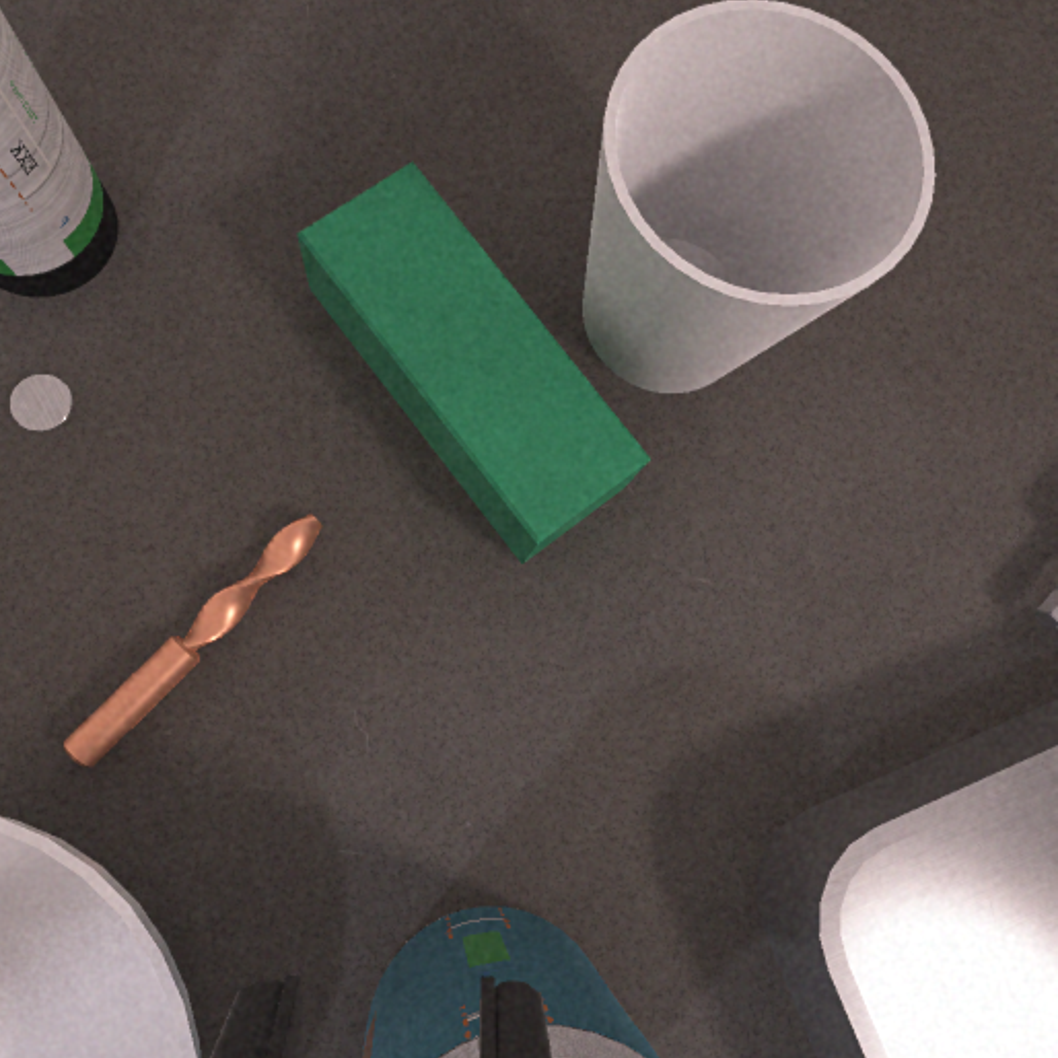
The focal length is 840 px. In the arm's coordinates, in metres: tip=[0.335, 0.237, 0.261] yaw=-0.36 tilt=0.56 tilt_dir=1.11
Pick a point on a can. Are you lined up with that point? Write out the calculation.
Can: at (443, 1034)
Going straight down, the gripper lands at: (405, 811)
Offset right in the image: about 0.009 m
Offset up in the image: about -0.032 m
Image right, in the arm's axes = (cos(yaw), sin(yaw)) = (cos(-0.36), sin(-0.36)) = (0.936, -0.352)
Image up, in the arm's axes = (-sin(yaw), cos(yaw)) = (0.352, 0.936)
Move = offset right * image right + offset up * image up = 0.009 * (0.936, -0.352) + (-0.032) * (0.352, 0.936) = (-0.003, -0.033) m
New position = tip + move = (0.335, 0.237) + (-0.003, -0.033) = (0.332, 0.204) m
Length of the move = sqrt((-0.003)^2 + (-0.033)^2) = 0.033 m
Lined up (within 0.02 m)? 0.033 >= 0.02, so no
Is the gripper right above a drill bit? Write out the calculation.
Drill bit: at (182, 651)
Going straight down, the gripper lands at: (405, 811)
Offset right in the image: about -0.070 m
Offset up in the image: about 0.049 m
Image right, in the arm's axes = (cos(yaw), sin(yaw)) = (cos(-0.36), sin(-0.36)) = (0.936, -0.352)
Image up, in the arm's axes = (-sin(yaw), cos(yaw)) = (0.352, 0.936)
Move = offset right * image right + offset up * image up = -0.070 * (0.936, -0.352) + 0.049 * (0.352, 0.936) = (-0.048, 0.071) m
New position = tip + move = (0.335, 0.237) + (-0.048, 0.071) = (0.287, 0.308) m
Length of the move = sqrt((-0.048)^2 + 0.071^2) = 0.086 m
Lined up (within 0.02 m)? 0.086 >= 0.02, so no
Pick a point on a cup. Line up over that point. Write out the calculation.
Cup: at (746, 188)
Going straight down, the gripper lands at: (405, 811)
Offset right in the image: about 0.107 m
Offset up in the image: about 0.202 m
Image right, in the arm's axes = (cos(yaw), sin(yaw)) = (cos(-0.36), sin(-0.36)) = (0.936, -0.352)
Image up, in the arm's axes = (-sin(yaw), cos(yaw)) = (0.352, 0.936)
Move = offset right * image right + offset up * image up = 0.107 * (0.936, -0.352) + 0.202 * (0.352, 0.936) = (0.171, 0.151) m
New position = tip + move = (0.335, 0.237) + (0.171, 0.151) = (0.506, 0.388) m
Length of the move = sqrt(0.171^2 + 0.151^2) = 0.228 m
Lined up before the move (within 0.02 m)? 0.228 >= 0.02, so no
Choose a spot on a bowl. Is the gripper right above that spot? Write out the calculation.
Bowl: at (33, 989)
Going straight down, the gripper lands at: (405, 811)
Offset right in the image: about -0.106 m
Offset up in the image: about -0.050 m
Image right, in the arm's axes = (cos(yaw), sin(yaw)) = (cos(-0.36), sin(-0.36)) = (0.936, -0.352)
Image up, in the arm's axes = (-sin(yaw), cos(yaw)) = (0.352, 0.936)
Move = offset right * image right + offset up * image up = -0.106 * (0.936, -0.352) + (-0.050) * (0.352, 0.936) = (-0.117, -0.009) m
New position = tip + move = (0.335, 0.237) + (-0.117, -0.009) = (0.218, 0.228) m
Length of the move = sqrt((-0.117)^2 + (-0.009)^2) = 0.117 m
Lined up (within 0.02 m)? 0.117 >= 0.02, so no
